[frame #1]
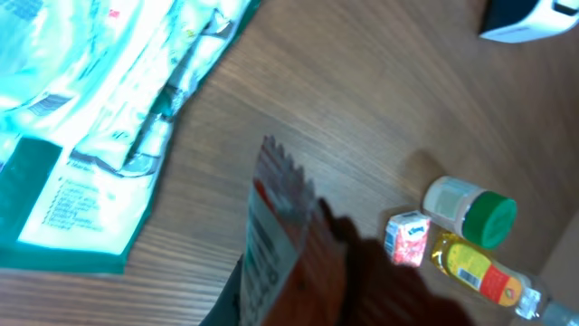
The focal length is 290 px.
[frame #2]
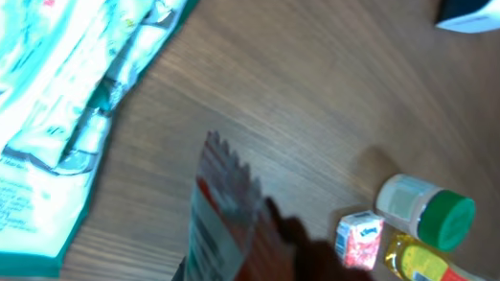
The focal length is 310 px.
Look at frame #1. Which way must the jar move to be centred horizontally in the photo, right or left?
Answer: left
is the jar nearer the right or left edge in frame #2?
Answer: right
